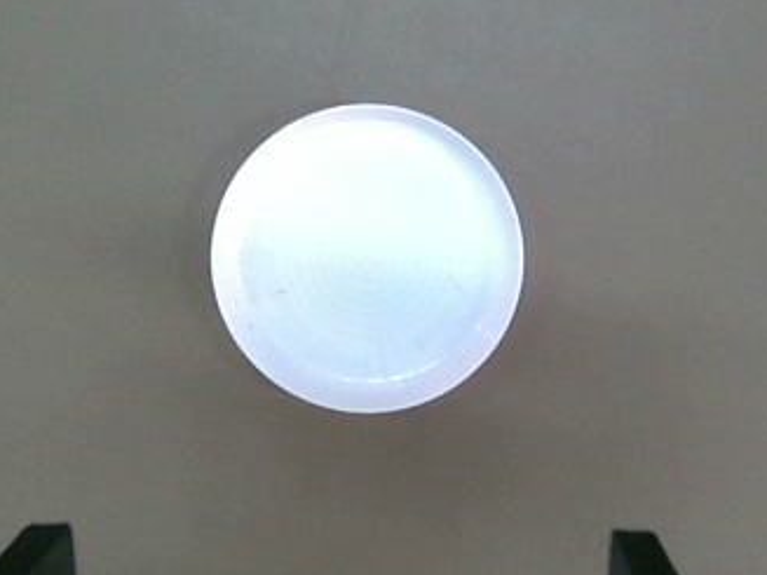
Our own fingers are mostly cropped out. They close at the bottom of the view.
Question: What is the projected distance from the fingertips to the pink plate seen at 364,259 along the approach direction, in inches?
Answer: 15.5 in

